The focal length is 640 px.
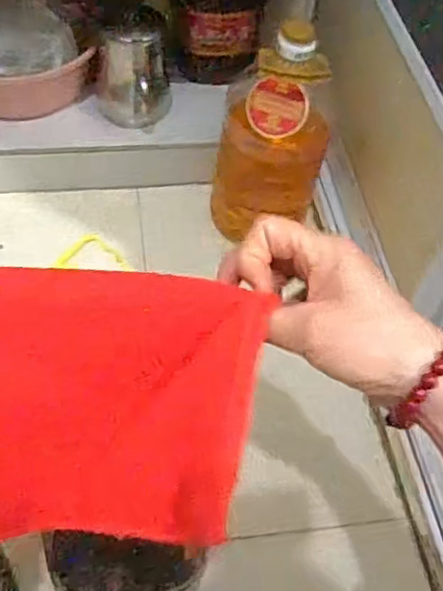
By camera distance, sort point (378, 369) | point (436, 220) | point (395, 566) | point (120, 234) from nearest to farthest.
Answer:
point (378, 369) → point (395, 566) → point (436, 220) → point (120, 234)

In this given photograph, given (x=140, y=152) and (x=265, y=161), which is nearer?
(x=265, y=161)

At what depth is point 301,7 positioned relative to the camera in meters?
0.836

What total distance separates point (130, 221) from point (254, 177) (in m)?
0.257

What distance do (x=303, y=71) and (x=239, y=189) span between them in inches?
7.81

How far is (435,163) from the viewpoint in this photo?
0.833 meters

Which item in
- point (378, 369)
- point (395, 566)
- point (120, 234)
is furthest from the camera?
point (120, 234)

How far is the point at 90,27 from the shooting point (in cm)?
94.9

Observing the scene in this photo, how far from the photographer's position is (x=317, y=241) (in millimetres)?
327

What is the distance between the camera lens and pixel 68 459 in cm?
32.0

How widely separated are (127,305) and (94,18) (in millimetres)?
766

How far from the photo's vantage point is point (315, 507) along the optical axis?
0.773 metres

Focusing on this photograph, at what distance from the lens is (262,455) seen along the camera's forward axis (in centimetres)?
78.9

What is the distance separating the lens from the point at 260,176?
0.879 meters

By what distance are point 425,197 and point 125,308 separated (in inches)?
25.49

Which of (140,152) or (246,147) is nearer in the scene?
(246,147)

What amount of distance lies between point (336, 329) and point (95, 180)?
2.726 feet

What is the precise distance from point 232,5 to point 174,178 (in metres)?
0.295

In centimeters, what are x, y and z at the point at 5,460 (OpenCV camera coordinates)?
(-10.5, 8.0, 31.0)

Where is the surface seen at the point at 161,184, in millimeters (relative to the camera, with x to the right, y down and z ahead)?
(-104, -192, 1096)

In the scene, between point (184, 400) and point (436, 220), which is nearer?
point (184, 400)

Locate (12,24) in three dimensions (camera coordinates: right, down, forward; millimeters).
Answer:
(-297, -386, 885)

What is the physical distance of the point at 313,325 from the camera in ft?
1.035
